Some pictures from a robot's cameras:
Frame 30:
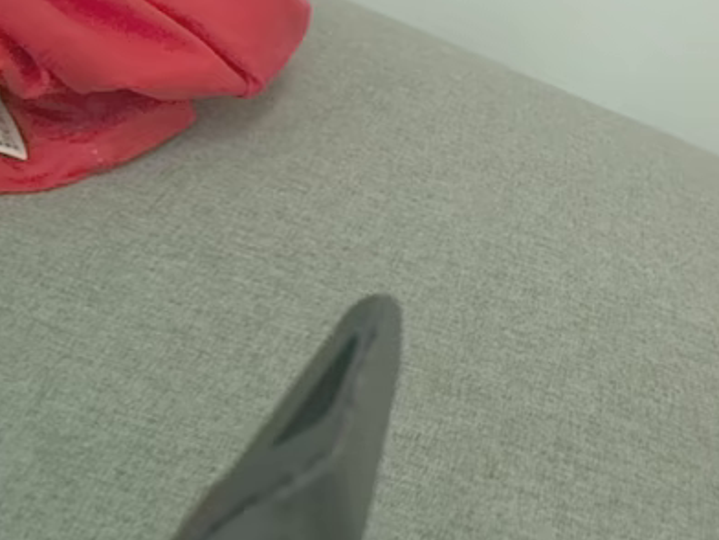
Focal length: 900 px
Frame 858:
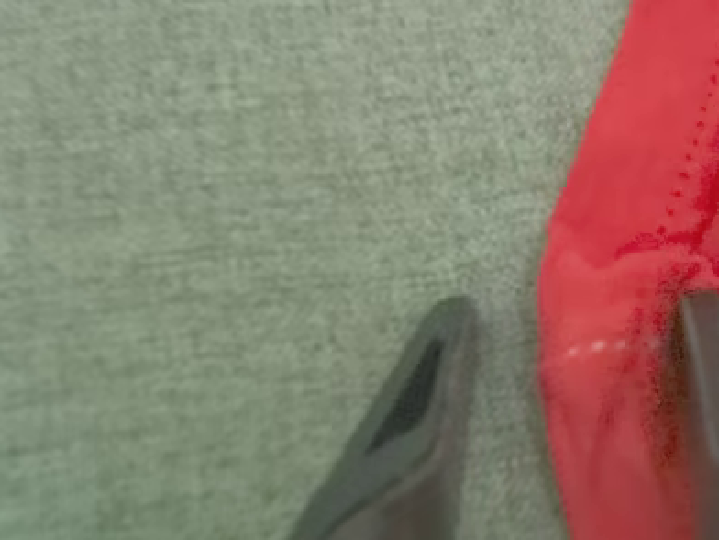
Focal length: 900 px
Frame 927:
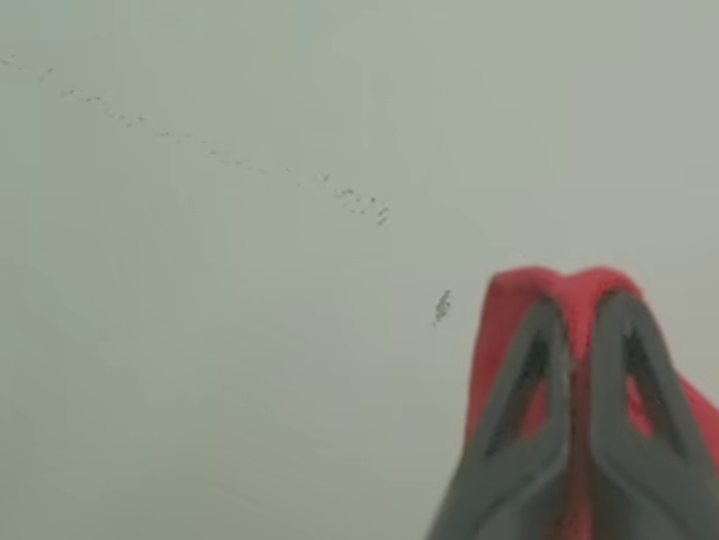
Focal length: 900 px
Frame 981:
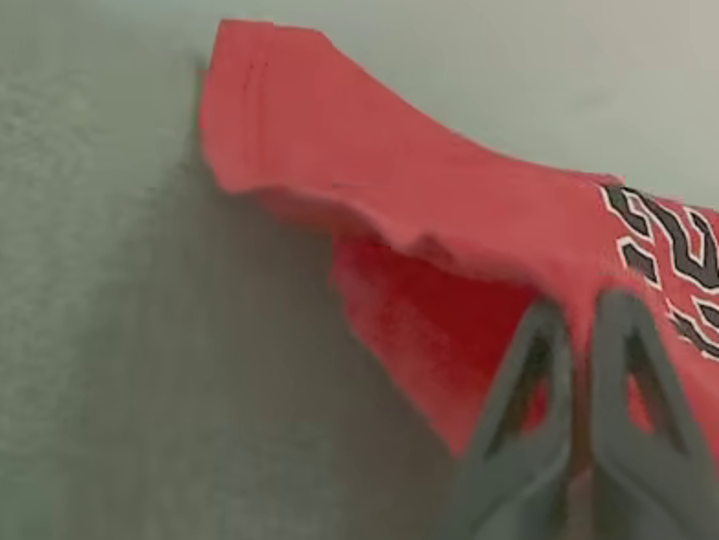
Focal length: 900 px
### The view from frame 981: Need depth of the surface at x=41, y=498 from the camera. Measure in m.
0.176 m

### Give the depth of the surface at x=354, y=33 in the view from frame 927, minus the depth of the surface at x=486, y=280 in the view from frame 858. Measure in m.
0.157 m

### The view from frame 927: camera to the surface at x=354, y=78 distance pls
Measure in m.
0.263 m

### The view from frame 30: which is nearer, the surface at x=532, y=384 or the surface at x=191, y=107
the surface at x=532, y=384

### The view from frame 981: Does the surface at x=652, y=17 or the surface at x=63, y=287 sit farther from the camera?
the surface at x=652, y=17

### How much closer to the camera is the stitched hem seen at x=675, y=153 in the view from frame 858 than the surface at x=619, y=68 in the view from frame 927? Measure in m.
0.157 m

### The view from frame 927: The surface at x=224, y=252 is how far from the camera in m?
0.273 m

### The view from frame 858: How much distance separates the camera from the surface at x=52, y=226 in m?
0.110 m

